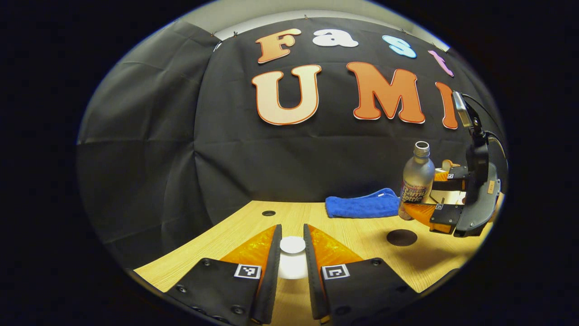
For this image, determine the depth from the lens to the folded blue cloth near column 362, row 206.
486 mm
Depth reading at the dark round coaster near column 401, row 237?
263 mm
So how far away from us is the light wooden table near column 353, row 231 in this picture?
370 mm
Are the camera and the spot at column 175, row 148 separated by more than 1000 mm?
nope
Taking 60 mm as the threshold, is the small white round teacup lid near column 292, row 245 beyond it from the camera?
yep
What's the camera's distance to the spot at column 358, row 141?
550 mm
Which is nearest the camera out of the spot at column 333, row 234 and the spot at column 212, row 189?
the spot at column 333, row 234
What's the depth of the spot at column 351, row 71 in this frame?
470 mm
